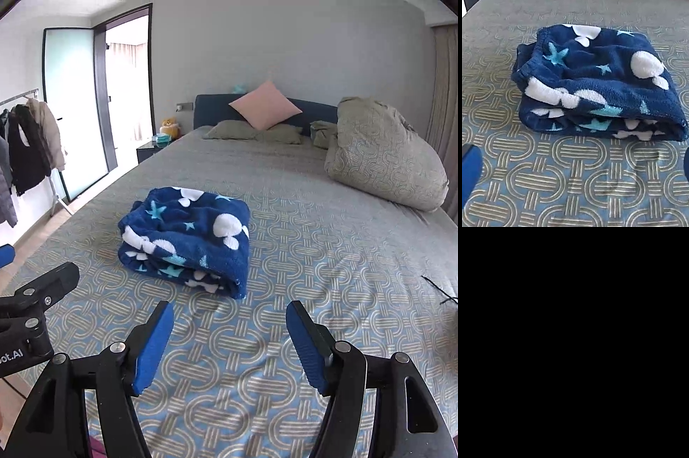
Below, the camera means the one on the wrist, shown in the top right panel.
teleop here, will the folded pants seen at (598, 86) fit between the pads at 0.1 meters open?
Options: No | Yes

No

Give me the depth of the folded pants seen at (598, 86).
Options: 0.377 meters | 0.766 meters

0.377 meters

